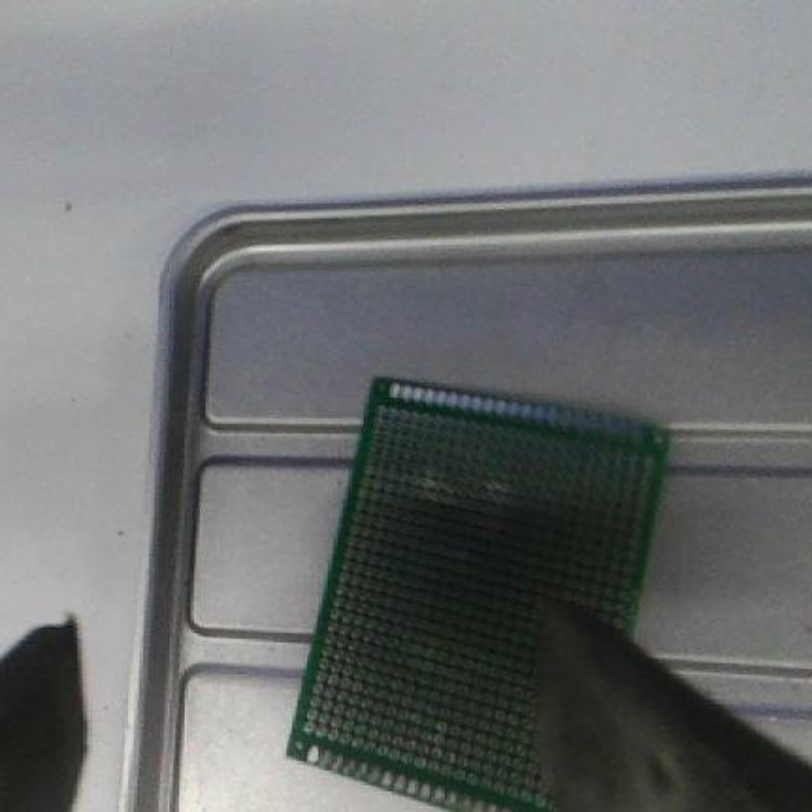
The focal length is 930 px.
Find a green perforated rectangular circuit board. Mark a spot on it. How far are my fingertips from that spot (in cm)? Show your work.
Where the fingertips would meet: pixel (315, 685), depth ~ 11.7 cm
Green perforated rectangular circuit board: pixel (487, 594), depth ~ 18.9 cm
Forward = object depth - fingertip depth = 18.9 - 11.7 = 7.2 cm
Right of the fingertips ~ 3.7 cm
Down from the fingertips ~ 0.1 cm
Distance = sqrt(forward**2 + right**2 + down**2) = sqrt(7.2**2 + 3.7**2 + 0.1**2) = 8.1 cm
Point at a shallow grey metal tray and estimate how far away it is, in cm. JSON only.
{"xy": [189, 566], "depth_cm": 20.5}
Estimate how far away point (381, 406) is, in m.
0.201
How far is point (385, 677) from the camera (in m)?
0.190
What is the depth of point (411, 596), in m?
0.192
